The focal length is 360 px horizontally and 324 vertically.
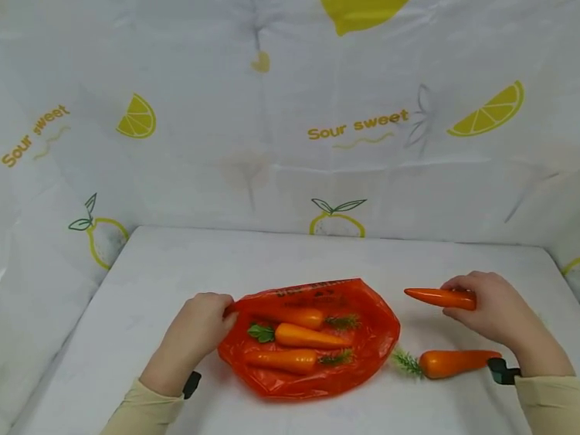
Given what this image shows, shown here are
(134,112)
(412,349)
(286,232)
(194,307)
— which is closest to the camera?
(194,307)

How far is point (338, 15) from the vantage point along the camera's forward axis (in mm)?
476

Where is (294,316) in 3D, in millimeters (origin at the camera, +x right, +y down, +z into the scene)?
(7, 210, 704)

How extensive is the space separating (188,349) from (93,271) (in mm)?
408

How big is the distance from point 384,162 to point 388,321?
1.035ft

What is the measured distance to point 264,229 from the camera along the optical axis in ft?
2.940

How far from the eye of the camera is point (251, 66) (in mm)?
542

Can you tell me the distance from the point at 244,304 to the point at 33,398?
1.320 feet

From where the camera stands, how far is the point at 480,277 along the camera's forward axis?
60.0 cm

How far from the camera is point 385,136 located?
0.632 meters

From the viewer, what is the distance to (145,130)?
2.174ft

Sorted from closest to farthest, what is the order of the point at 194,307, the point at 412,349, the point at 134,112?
the point at 194,307 → the point at 134,112 → the point at 412,349

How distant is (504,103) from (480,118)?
4.1 centimetres

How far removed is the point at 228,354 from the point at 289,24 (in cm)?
57.7

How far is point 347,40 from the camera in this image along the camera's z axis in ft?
1.637

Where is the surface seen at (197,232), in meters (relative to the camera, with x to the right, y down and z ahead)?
(-0.237, 0.042, 0.911)

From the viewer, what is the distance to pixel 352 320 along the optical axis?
2.293 feet

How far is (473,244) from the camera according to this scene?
0.890 m

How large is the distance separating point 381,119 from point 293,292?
0.361 metres

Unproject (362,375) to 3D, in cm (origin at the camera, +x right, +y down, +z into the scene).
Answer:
(11.8, 28.7, 61.4)

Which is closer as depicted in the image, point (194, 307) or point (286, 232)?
point (194, 307)

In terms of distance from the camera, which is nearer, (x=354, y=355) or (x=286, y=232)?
(x=354, y=355)

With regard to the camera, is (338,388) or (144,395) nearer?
(144,395)
